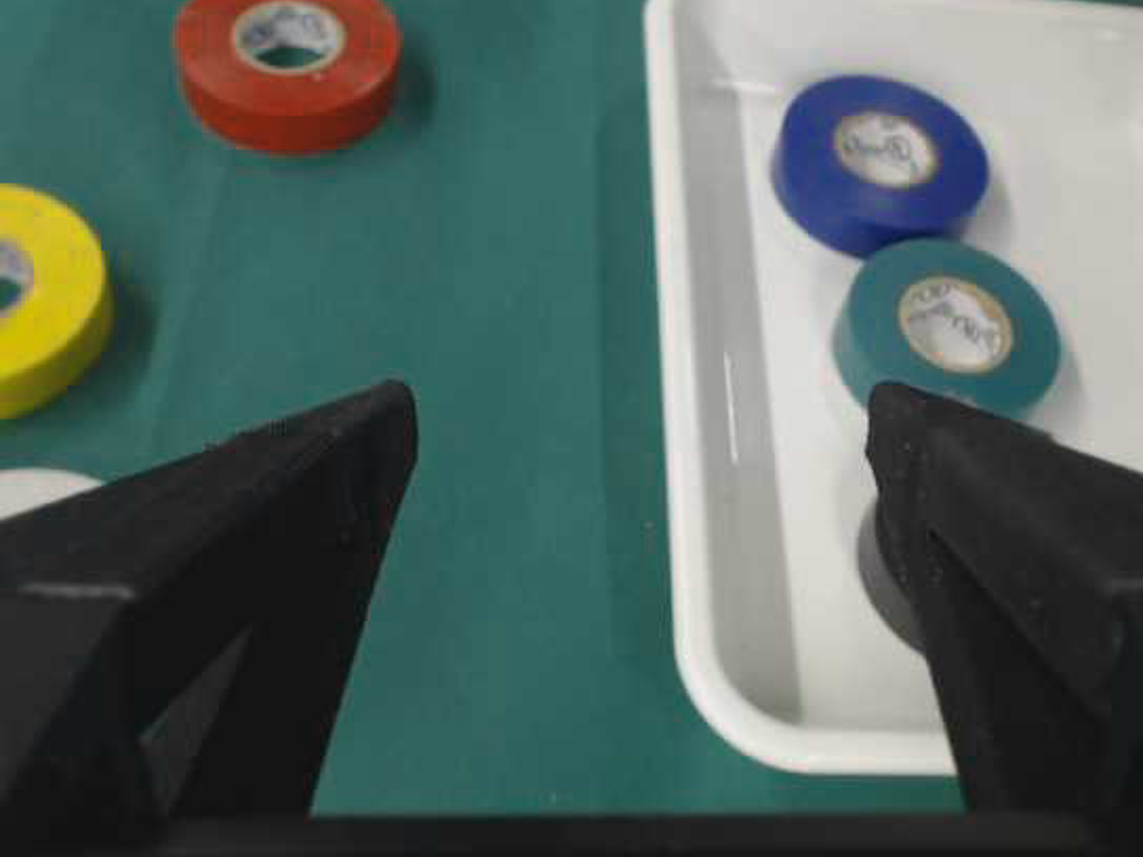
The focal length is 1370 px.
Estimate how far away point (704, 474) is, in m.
0.36
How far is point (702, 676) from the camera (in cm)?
33.0
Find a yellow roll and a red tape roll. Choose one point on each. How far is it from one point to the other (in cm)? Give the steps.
Yellow roll: at (53, 268), depth ≈ 38.7 cm
Red tape roll: at (287, 47), depth ≈ 46.7 cm
Gap across the image ≈ 9.3 cm
Depth gap = 46.7 − 38.7 = 8.0 cm
Straight-line distance = √(gap across the image² + depth gap²) = √(9.3² + 8.0²) = 12.3 cm
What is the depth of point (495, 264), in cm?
43.9
